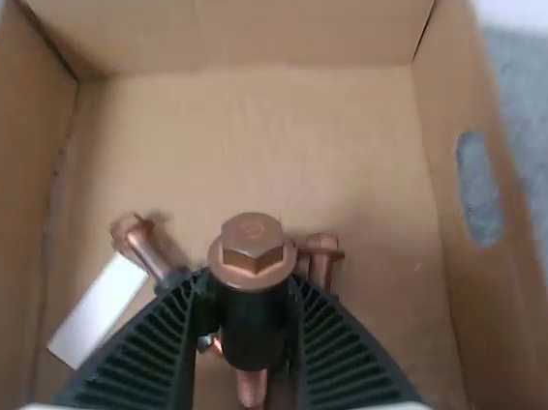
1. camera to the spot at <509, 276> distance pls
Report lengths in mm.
152 millimetres
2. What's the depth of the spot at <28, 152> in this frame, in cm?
19.5 centimetres
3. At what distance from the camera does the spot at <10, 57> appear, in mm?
186 millimetres
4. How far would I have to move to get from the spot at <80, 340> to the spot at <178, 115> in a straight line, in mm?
122 millimetres
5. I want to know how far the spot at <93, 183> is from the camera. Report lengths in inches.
8.8 inches
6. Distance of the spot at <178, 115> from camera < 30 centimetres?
yes
